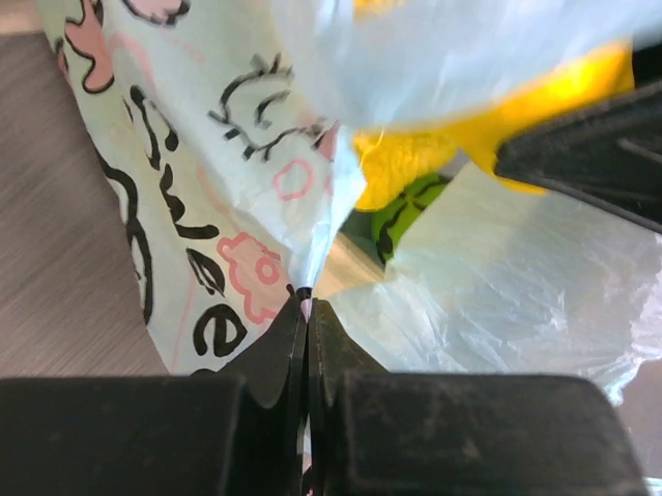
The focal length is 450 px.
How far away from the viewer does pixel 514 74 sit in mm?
136

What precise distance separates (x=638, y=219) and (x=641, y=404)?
1.419 feet

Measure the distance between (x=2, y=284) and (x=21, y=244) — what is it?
0.025 metres

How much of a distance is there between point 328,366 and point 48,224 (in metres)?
0.254

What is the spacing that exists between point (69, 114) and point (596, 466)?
320 mm

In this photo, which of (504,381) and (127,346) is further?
(127,346)

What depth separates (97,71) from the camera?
0.236 m

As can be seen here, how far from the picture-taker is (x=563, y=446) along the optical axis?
3.1 cm

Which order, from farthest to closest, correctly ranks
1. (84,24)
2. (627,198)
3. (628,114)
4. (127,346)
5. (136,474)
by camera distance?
(127,346), (84,24), (627,198), (628,114), (136,474)

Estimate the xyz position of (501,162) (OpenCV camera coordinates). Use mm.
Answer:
(58, -29, 154)

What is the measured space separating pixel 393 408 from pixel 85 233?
291 millimetres

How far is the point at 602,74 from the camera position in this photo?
144 mm

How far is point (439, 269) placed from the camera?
9.77 inches

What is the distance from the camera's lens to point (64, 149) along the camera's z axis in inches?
10.72

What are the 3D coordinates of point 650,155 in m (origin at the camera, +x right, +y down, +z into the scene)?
(0.101, -0.029, 0.145)

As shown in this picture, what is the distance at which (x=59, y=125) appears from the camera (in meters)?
0.272

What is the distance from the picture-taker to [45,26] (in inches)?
9.91

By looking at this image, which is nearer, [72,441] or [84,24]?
[72,441]

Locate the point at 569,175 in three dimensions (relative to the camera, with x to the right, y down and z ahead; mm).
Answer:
(82, -25, 156)

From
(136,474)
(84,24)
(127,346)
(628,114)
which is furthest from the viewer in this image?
(127,346)

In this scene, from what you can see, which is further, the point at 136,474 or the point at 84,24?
the point at 84,24

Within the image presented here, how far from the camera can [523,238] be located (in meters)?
0.237

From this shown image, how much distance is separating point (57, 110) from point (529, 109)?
0.270 meters
